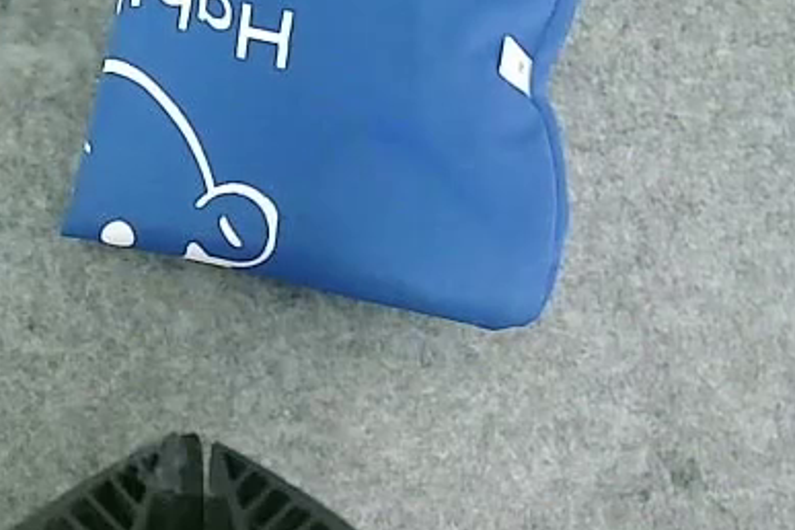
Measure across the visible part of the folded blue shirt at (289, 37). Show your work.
Real size ~ 14.3 cm
Edge pixels: (118, 1), (548, 93)
Size in the image = sqrt((548 - 118)**2 + (93 - 1)**2) = 440 px
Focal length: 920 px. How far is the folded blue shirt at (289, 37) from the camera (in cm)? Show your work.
Distance from the camera = focal length * real size / size in the image = 920 * 14.3 / 440 = 29.9 cm
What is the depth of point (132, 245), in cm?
27.7
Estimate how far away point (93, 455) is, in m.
0.28
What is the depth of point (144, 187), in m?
0.27
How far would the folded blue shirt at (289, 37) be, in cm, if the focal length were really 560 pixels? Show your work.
Distance from the camera = focal length * real size / size in the image = 560 * 14.3 / 440 = 18.2 cm
